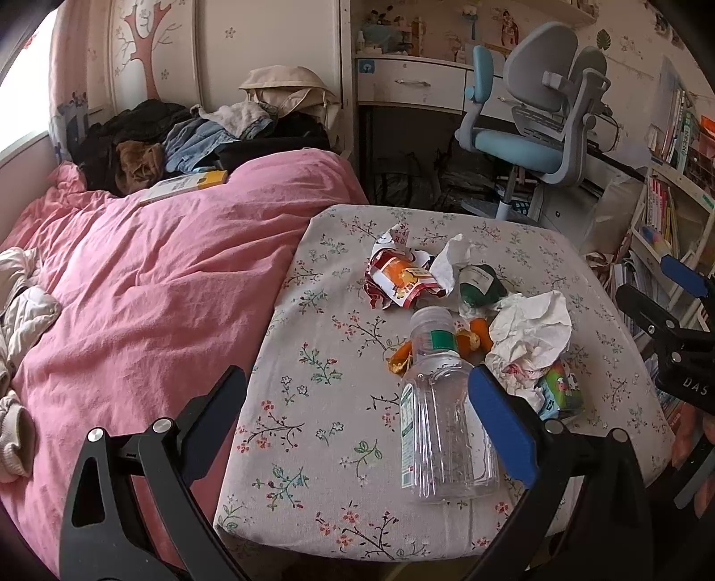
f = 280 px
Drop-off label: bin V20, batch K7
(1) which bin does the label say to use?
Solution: Bin V20
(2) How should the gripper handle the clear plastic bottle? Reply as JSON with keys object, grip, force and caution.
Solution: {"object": "clear plastic bottle", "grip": "close the jaws around the sides of the body", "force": "light", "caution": "thin plastic can crush or slip, so close slowly"}
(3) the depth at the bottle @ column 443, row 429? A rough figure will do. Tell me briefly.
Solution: 15 centimeters, roughly.
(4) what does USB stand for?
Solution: Universal Serial Bus
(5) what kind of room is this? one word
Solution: Bedroom
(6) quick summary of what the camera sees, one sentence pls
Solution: A gripper view of a messy bedroom, with a clear plastic bottle, crumpled wrappers and other litter on a flowery cloth, next to a pink-covered bed and a desk with a blue and grey chair.
